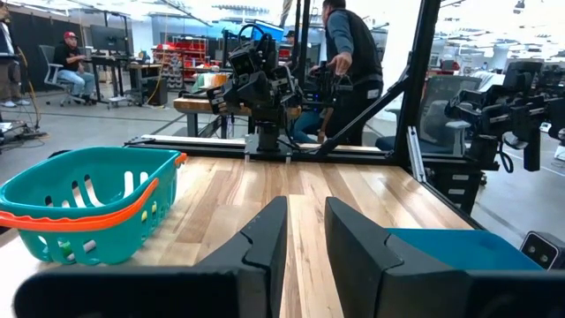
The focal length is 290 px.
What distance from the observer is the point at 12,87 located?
3.780 metres

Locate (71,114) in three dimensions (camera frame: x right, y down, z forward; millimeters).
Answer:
(-3551, -786, 4733)

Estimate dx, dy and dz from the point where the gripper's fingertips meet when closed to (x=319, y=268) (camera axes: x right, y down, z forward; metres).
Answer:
(0.035, 0.121, 0.262)

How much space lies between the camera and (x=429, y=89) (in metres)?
2.726

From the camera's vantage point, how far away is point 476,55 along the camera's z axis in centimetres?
437.1

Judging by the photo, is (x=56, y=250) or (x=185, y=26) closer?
(x=56, y=250)

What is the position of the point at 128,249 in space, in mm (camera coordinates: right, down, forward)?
(-191, 108, 347)

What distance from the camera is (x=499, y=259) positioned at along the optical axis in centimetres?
33.6

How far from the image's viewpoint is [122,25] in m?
5.142

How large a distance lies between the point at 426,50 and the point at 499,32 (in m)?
4.798

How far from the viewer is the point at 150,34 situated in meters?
5.233

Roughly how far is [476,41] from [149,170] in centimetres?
527.0

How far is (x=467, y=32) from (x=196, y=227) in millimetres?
5258

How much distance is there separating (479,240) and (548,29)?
537.0 centimetres

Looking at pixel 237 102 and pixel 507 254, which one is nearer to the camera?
pixel 507 254

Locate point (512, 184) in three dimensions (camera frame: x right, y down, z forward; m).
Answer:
(2.447, 0.244, 3.035)

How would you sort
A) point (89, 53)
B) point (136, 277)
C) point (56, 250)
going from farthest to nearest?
point (89, 53), point (56, 250), point (136, 277)

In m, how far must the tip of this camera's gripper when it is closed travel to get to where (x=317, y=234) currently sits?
0.350

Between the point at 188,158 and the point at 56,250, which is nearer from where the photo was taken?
the point at 56,250

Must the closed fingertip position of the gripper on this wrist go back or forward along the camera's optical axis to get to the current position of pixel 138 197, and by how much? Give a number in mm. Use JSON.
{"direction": "forward", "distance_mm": 218}

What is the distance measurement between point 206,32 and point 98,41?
1878mm

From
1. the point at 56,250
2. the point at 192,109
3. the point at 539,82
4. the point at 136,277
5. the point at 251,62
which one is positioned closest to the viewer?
the point at 136,277

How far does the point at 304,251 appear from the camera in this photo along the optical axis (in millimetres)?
404

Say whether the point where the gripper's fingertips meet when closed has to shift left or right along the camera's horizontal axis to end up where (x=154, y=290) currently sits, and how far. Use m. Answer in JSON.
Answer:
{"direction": "left", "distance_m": 0.026}

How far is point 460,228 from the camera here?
490mm

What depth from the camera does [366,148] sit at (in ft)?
2.854

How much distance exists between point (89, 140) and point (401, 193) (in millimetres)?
3959
